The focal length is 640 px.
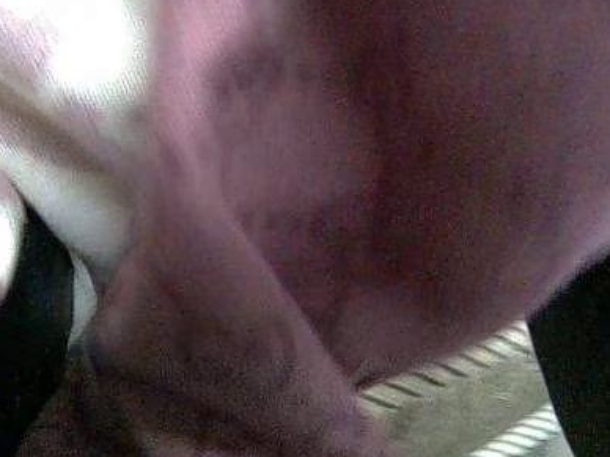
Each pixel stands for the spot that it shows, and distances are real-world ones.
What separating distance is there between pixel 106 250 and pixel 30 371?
15 mm

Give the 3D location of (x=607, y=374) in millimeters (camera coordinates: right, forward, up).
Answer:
(35, 78, -17)

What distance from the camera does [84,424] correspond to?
70mm

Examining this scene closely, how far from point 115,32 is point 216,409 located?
4.0 cm

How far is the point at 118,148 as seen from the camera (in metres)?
0.067

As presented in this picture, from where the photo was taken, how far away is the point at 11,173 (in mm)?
65

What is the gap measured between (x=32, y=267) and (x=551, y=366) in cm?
6.2

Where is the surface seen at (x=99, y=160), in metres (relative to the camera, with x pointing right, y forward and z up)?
(-0.022, 0.067, 0.007)

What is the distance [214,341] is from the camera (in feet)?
0.219

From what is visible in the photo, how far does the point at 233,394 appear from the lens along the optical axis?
0.219 ft

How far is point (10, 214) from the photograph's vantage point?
0.205 feet

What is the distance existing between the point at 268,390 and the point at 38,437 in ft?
0.087

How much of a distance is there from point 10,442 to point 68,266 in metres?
0.020

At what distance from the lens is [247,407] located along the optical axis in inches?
2.62

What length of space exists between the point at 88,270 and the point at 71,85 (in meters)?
0.023

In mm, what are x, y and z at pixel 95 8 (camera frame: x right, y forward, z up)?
(-21, 60, 22)

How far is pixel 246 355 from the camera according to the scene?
66 mm

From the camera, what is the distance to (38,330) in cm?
6.7
